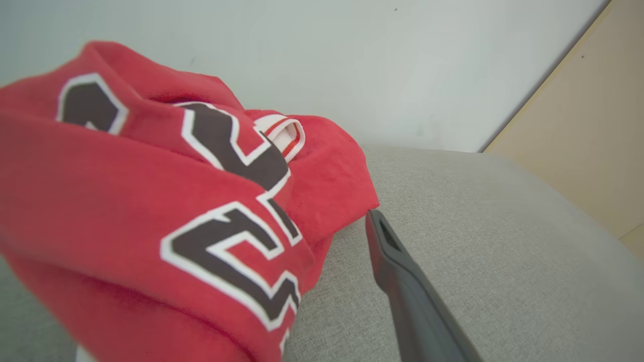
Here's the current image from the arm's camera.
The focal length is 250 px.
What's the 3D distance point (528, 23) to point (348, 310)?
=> It's about 82.7 cm.
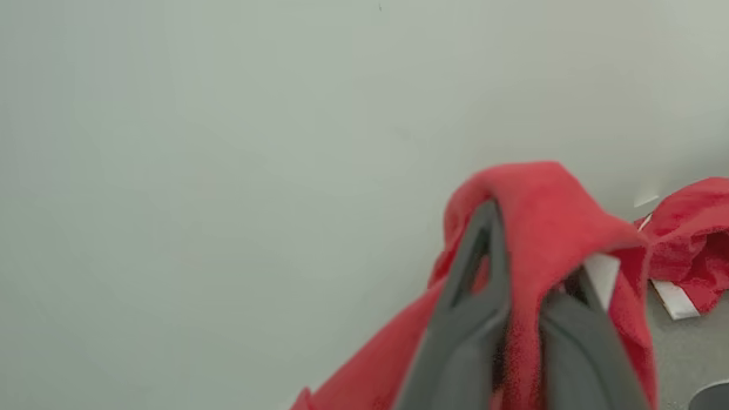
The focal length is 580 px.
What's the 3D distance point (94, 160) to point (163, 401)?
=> It's about 31.2 cm.
